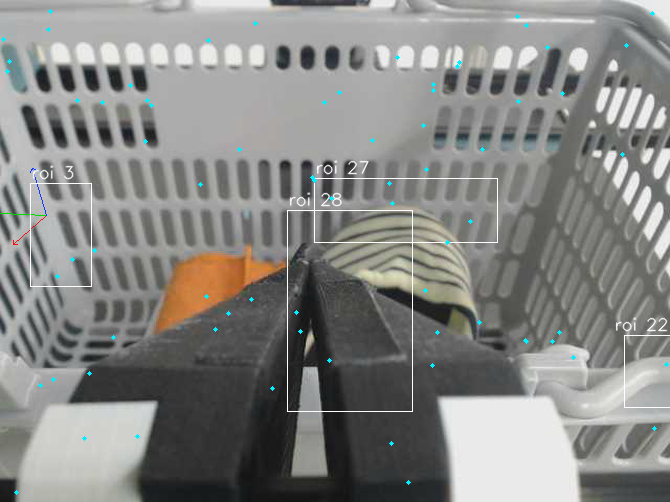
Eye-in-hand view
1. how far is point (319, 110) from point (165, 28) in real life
roughly 100 mm
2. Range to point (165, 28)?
Point (165, 28) sits about 360 mm away.
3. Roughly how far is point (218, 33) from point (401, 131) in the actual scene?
Somewhere around 126 mm.
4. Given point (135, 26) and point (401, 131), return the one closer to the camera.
It looks like point (135, 26) is nearer.
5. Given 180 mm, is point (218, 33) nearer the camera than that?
No
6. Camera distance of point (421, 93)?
Point (421, 93) sits about 398 mm away.
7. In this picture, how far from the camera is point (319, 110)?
I'd say 403 mm.
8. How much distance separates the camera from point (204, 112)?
It's about 399 mm away.
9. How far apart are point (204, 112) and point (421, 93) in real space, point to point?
The distance is about 130 mm.
